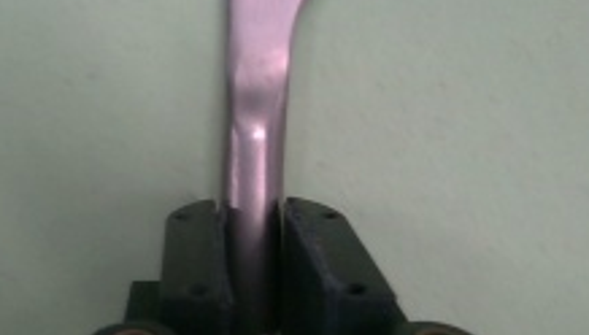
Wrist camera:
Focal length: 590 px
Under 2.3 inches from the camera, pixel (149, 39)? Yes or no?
No.
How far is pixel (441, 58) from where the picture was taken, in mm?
119 millimetres.
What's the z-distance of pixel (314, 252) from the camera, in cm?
8.1 centimetres.
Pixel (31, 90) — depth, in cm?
11.6 centimetres.
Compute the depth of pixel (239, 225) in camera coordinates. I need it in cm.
9.5 centimetres.
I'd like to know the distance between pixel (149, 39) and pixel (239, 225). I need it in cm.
4.6 centimetres.
